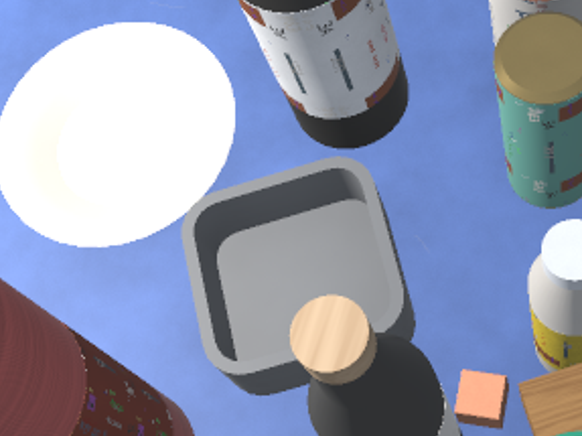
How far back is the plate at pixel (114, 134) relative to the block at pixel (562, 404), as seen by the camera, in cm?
17.8 centimetres.
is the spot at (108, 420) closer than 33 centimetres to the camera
No.
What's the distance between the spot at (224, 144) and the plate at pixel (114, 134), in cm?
8.5 centimetres.
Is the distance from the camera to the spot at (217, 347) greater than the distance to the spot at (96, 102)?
No.
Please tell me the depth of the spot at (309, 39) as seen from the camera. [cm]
58.4 centimetres.
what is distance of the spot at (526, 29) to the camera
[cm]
54.5 centimetres.
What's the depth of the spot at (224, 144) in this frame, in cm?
69.6 centimetres.
